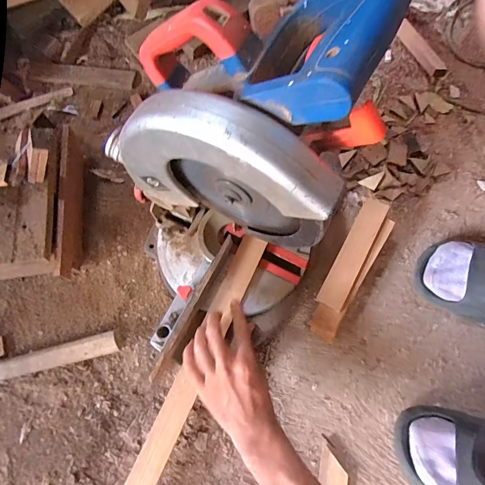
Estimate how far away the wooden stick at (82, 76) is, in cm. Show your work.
Edges: (28, 70), (137, 81)
Physical span: about 20.3 cm
Span in the image = sqrt((137 - 28)^2 + (81 - 70)^2) = 110 px
Focal length: about 350 px
Distance = focal length * physical span / span in the image = 350 * 20.3 / 110 = 64.6 cm
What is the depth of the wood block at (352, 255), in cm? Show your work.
Edges: (379, 201), (327, 306)
Physical span: about 17.1 cm
Span in the image = sqrt((379 - 327)^2 + (306 - 201)^2) = 117 px
Distance = focal length * physical span / span in the image = 350 * 17.1 / 117 = 51.2 cm
